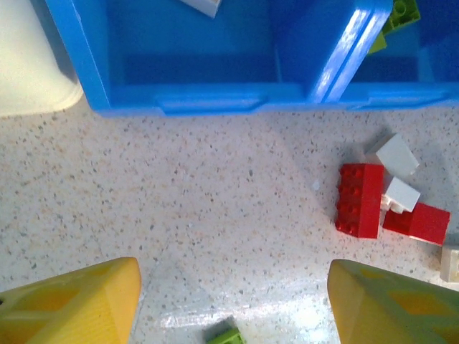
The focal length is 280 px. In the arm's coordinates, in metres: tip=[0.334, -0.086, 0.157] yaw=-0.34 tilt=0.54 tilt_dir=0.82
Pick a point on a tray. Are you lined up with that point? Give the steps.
Tray: pixel (209, 92)
Where the gripper would land: (194, 215)
Offset right in the image ≈ 0.003 m
Offset up in the image ≈ 0.086 m
Image right, in the arm's axes = (cos(yaw), sin(yaw)) = (cos(-0.34), sin(-0.34)) = (0.943, -0.333)
Image up, in the arm's axes = (-sin(yaw), cos(yaw)) = (0.333, 0.943)
Move = offset right × image right + offset up × image up = 0.003 × (0.943, -0.333) + 0.086 × (0.333, 0.943) = (0.031, 0.080) m
New position = tip + move = (0.334, -0.086) + (0.031, 0.080) = (0.365, -0.006) m
Length of the move = √(0.031² + 0.080²) = 0.086 m
Lined up (within 0.02 m)? 0.086 ≥ 0.02, so no
